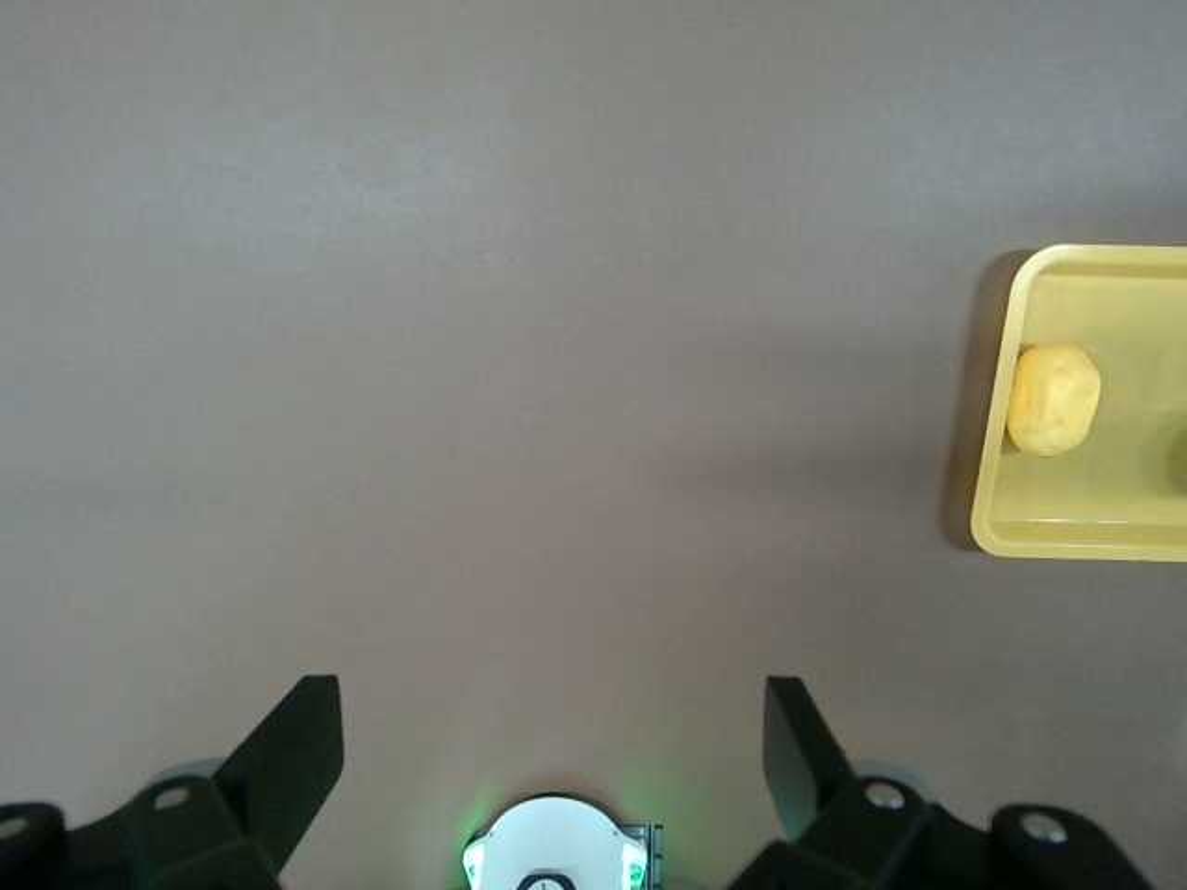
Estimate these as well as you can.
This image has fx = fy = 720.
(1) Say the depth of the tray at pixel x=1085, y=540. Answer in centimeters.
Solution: 62.4 centimeters
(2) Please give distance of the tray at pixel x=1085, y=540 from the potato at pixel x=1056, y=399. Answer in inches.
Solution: 5.7 inches
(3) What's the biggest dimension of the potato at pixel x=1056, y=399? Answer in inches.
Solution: 3.5 inches
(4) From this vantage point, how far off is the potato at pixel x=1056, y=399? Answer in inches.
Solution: 22.3 inches
